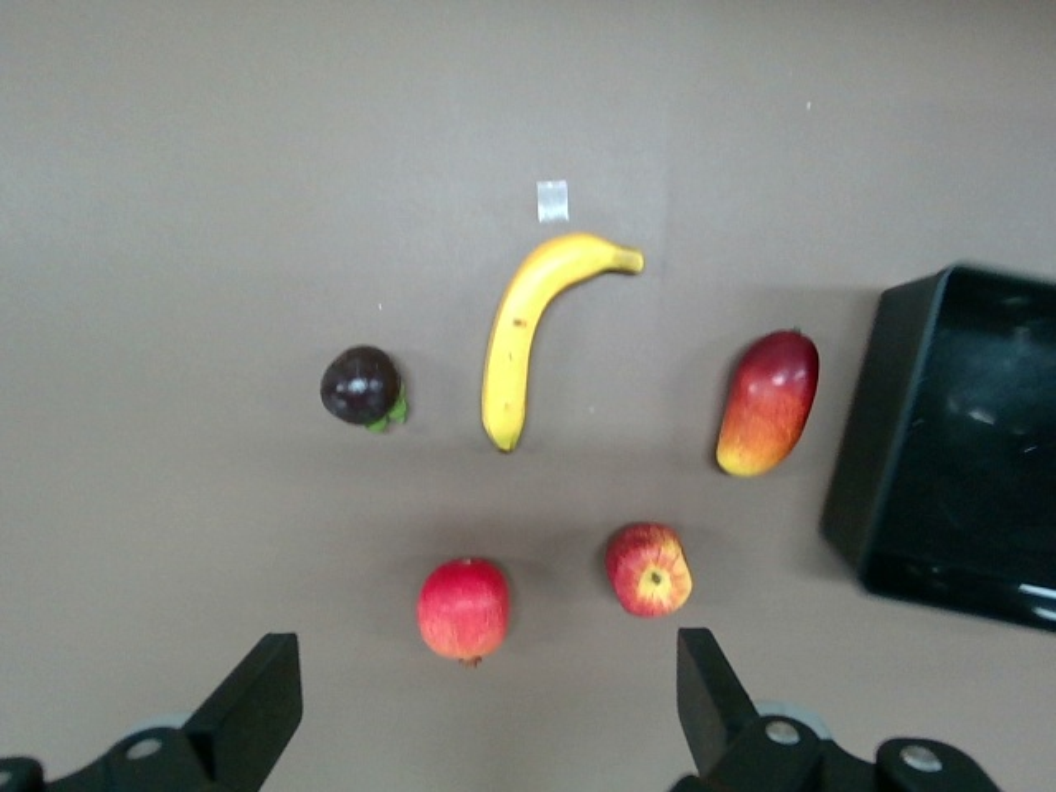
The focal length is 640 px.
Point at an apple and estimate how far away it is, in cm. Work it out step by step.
Position in the image: (647, 568)
Edge pixels: (633, 523), (661, 614)
Span in pixels = √((661 - 633)² + (614 - 523)²) = 95 px
Actual span ≈ 7.3 cm
Depth = focal length · actual span / span in pixels = 640 · 7.3 / 95 = 49.2 cm
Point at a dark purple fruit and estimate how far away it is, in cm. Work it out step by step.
Position in the image: (360, 388)
Edge pixels: (334, 415), (390, 359)
Span in pixels = √((390 - 334)² + (415 - 359)²) = 79 px
Actual span ≈ 6.0 cm
Depth = focal length · actual span / span in pixels = 640 · 6.0 / 79 = 48.6 cm
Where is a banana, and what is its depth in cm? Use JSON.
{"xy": [570, 259], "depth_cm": 48.4}
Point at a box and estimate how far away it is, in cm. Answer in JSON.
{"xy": [941, 504], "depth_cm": 54.9}
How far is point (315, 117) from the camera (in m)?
0.500
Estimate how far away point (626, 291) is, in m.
0.522
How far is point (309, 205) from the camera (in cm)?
51.0
